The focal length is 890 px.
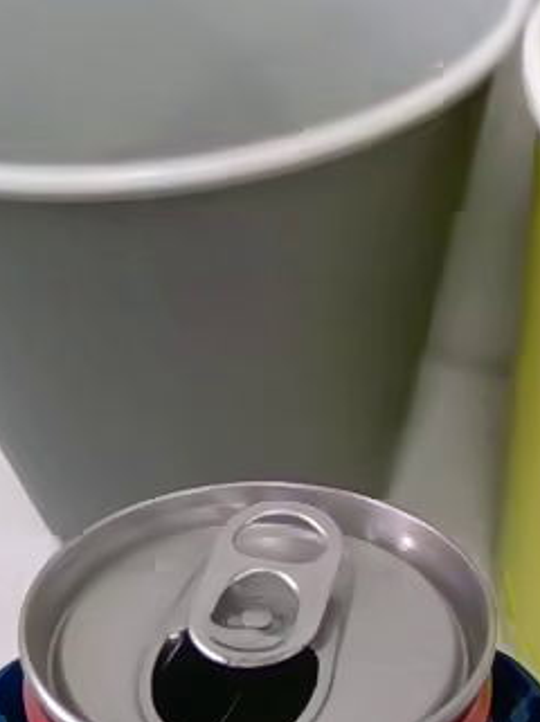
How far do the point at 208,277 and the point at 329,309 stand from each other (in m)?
0.039

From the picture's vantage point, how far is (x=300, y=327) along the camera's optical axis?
0.221 meters

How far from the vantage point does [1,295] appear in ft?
0.669

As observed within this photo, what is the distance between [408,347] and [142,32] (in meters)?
0.164

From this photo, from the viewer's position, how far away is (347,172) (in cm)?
18.3

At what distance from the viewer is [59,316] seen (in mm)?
206

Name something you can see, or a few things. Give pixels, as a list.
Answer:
- can (262, 716)

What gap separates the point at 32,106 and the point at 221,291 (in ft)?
0.563

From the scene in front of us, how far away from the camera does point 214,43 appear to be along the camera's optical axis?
1.126 feet

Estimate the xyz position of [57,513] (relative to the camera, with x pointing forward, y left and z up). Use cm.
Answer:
(32.0, 7.7, -5.5)

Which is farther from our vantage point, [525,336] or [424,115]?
[525,336]

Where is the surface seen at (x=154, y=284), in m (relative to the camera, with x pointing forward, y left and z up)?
(0.194, 0.025, 0.017)

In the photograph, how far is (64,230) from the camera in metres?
0.179

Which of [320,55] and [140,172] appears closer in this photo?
[140,172]

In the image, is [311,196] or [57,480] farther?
[57,480]

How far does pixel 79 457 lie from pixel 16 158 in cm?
13.1

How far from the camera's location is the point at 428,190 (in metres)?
0.215

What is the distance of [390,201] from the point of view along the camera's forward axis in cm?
20.2
